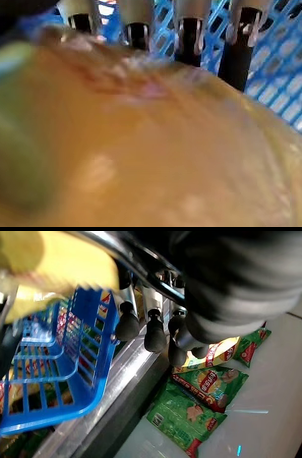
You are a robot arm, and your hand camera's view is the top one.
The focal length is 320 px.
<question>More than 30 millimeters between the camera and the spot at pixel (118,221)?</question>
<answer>yes</answer>
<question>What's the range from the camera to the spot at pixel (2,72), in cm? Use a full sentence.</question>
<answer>In this image, the depth of the spot at pixel (2,72) is roughly 7.5 centimeters.</answer>
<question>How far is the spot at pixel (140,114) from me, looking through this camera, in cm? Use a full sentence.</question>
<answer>The z-distance from the camera to the spot at pixel (140,114) is 7.8 centimeters.</answer>
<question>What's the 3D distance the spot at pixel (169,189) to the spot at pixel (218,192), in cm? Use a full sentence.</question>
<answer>The distance of the spot at pixel (169,189) from the spot at pixel (218,192) is about 1.4 centimeters.</answer>
